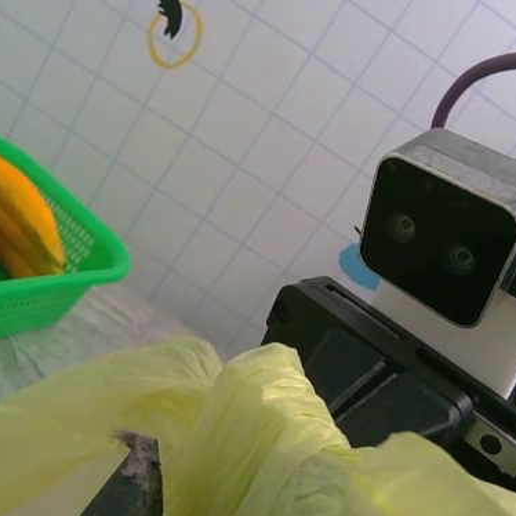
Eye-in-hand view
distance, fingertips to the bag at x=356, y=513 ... 3.4 cm.
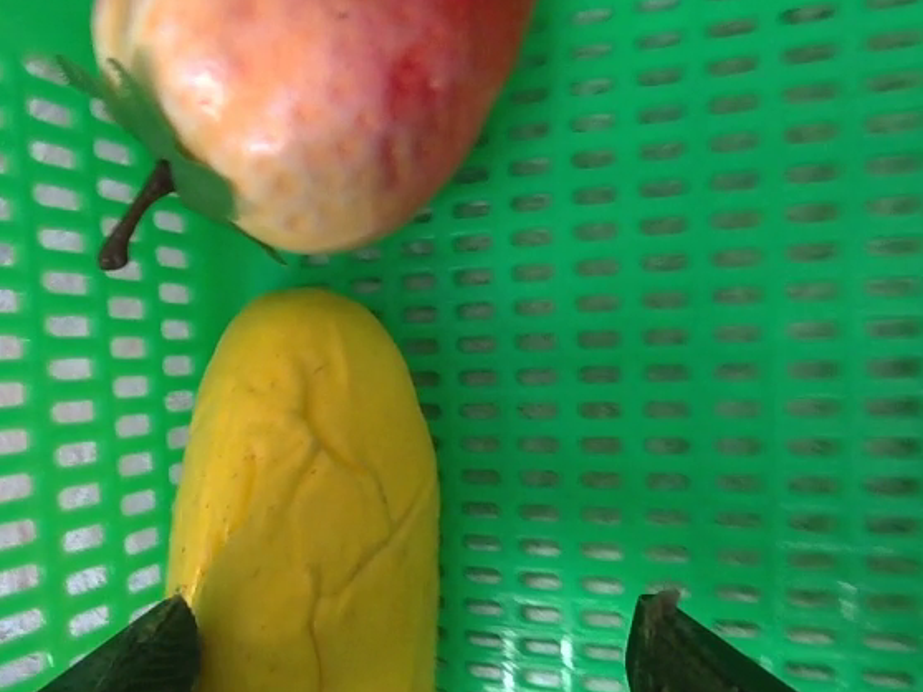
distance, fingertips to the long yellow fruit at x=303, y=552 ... 2.0 cm.
